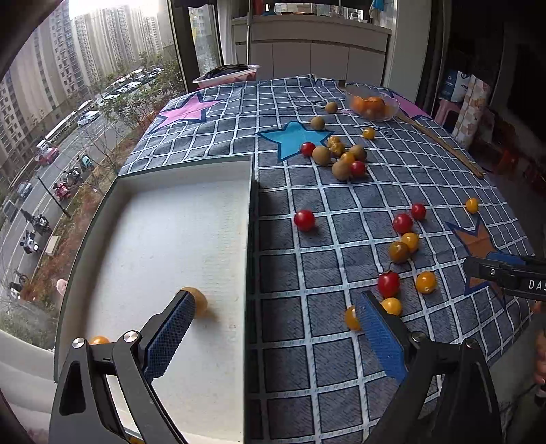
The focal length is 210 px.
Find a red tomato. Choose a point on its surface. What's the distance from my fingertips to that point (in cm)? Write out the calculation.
Where the fingertips would meet: pixel (274, 288), depth ~ 13.1 cm
Red tomato: pixel (304, 220), depth ~ 20.6 cm
Ahead = object depth - fingertip depth = 20.6 - 13.1 = 7.5 cm
Right of the fingertips ~ 2.9 cm
Down from the fingertips ~ -4.8 cm
Straight-line distance = sqrt(ahead**2 + right**2 + down**2) = sqrt(7.5**2 + 2.9**2 + (-4.8)**2) = 9.4 cm
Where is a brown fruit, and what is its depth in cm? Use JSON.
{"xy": [199, 302], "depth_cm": 15.3}
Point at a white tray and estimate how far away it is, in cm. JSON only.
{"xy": [163, 191], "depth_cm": 25.9}
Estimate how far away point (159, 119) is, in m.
0.431
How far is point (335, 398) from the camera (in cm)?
12.4
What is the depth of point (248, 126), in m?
0.352
